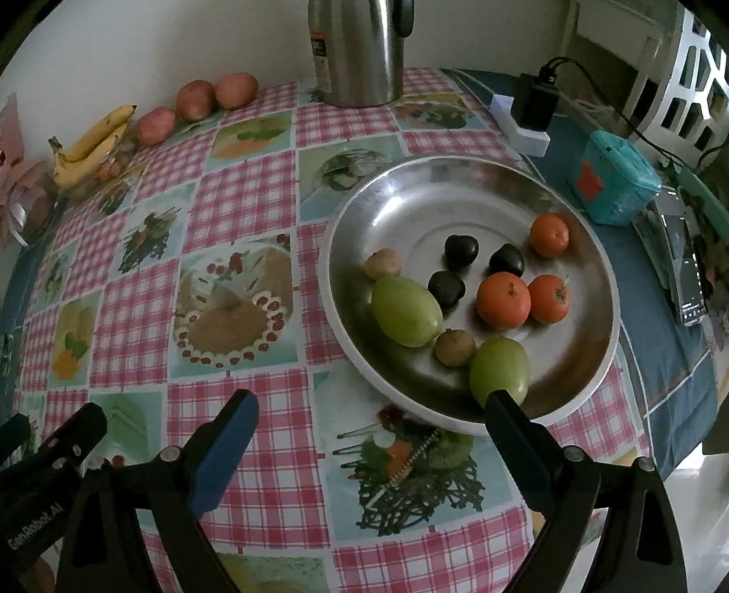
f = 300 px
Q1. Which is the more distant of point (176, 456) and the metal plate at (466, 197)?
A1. metal plate at (466, 197)

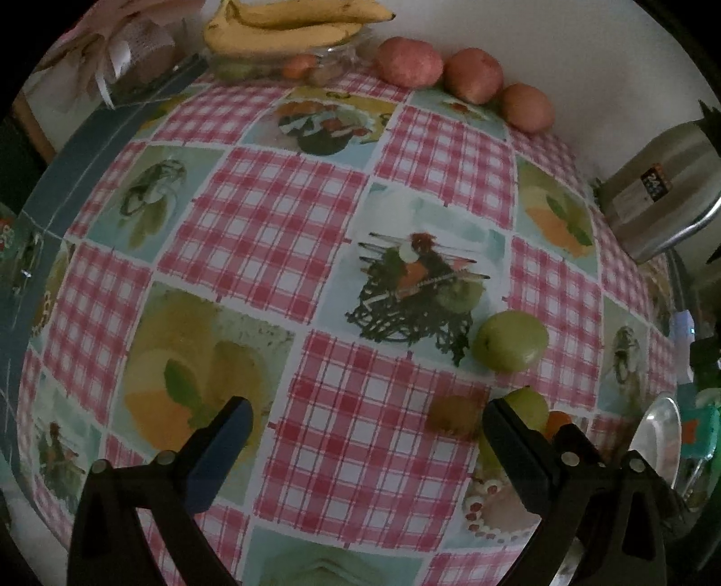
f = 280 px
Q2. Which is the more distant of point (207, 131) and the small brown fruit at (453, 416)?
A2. point (207, 131)

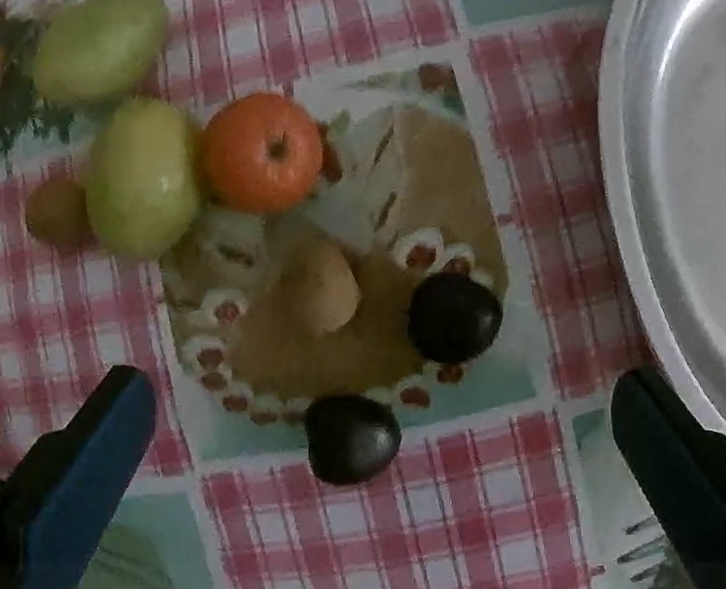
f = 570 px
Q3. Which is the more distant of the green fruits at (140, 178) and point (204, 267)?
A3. point (204, 267)

